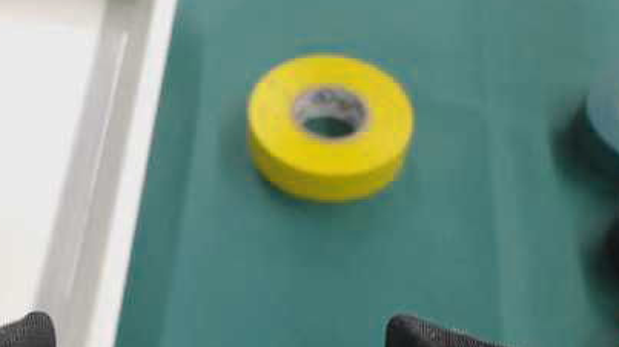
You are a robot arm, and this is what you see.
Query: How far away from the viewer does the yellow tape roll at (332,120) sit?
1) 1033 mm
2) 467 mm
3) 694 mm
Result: 2
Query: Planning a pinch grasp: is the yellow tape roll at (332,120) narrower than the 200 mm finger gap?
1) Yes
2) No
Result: 1
